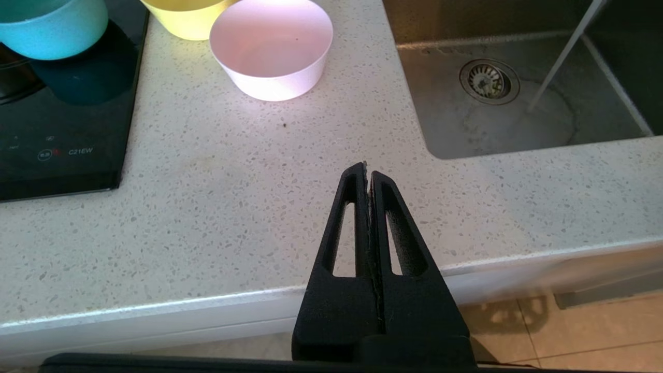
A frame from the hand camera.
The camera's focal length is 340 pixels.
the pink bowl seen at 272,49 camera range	0.377 metres
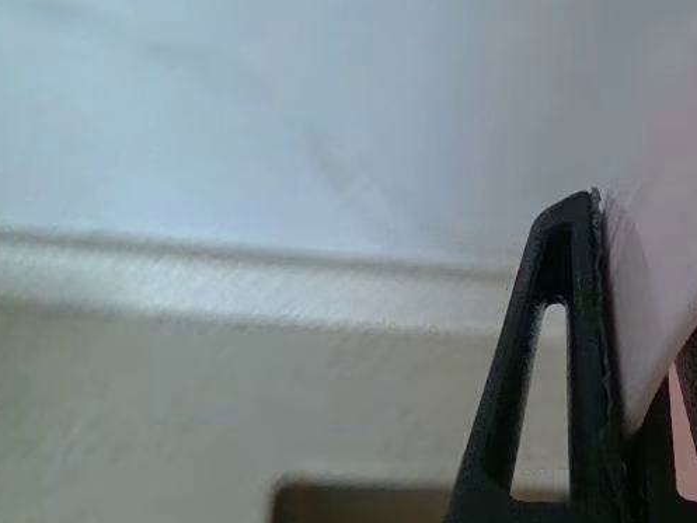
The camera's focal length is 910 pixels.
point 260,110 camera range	0.437 metres
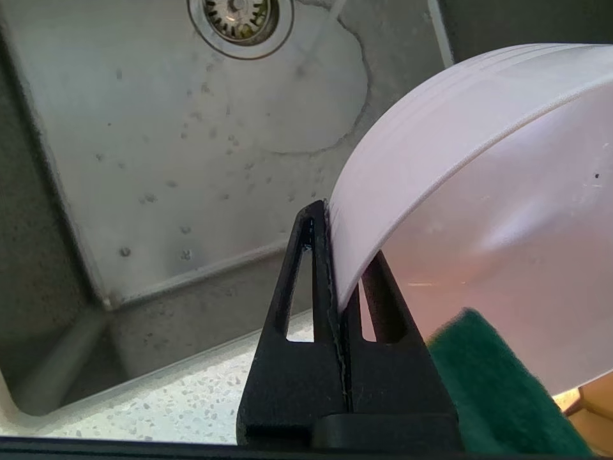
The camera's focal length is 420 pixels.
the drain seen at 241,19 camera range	0.461 metres
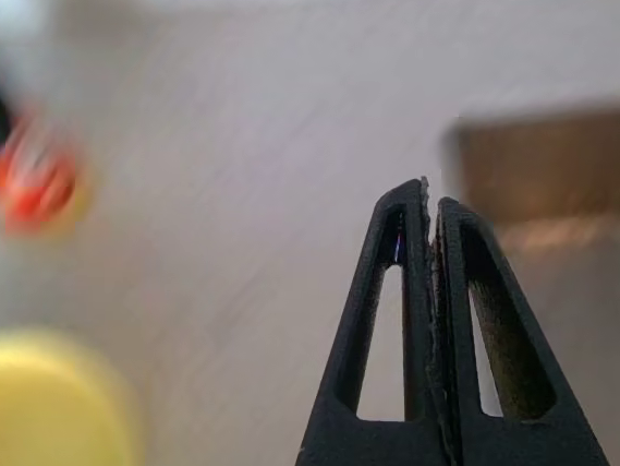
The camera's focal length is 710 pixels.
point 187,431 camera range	0.364 metres
